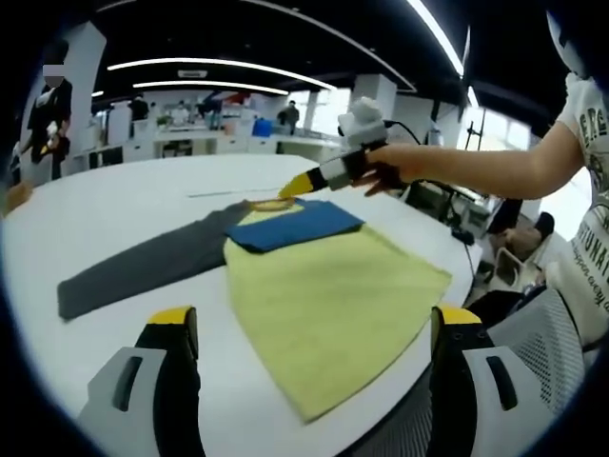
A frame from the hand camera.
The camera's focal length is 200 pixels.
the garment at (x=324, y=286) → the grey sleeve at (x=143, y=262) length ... 0.28 m
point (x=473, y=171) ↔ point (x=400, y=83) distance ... 4.80 m
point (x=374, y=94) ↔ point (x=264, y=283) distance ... 4.38 m
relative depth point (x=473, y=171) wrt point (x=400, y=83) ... -3.21 m
